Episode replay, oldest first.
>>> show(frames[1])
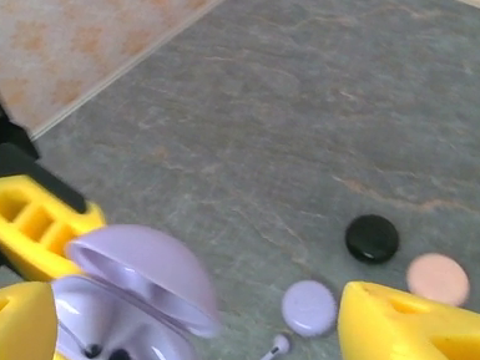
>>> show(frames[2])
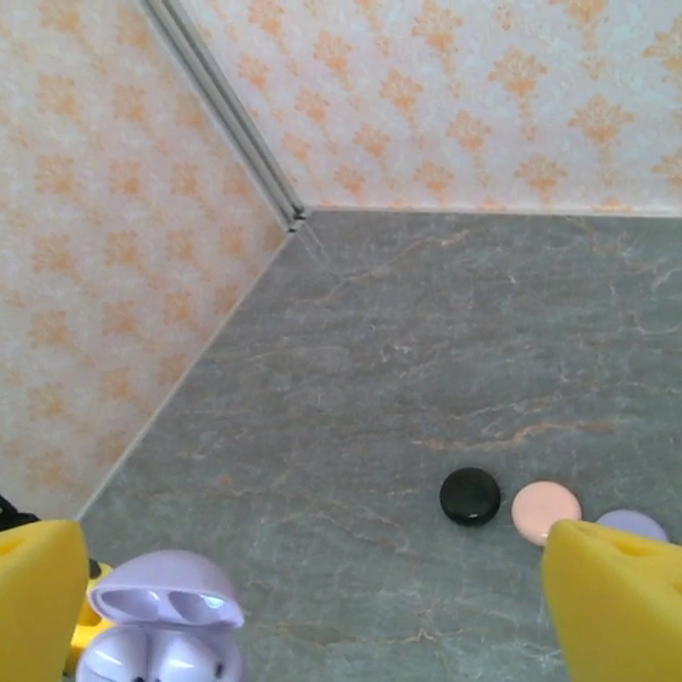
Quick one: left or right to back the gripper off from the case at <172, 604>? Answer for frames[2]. right
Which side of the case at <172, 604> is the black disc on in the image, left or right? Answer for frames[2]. right
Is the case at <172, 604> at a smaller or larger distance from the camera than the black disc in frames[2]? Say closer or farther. closer
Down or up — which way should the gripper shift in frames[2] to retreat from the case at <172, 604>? up
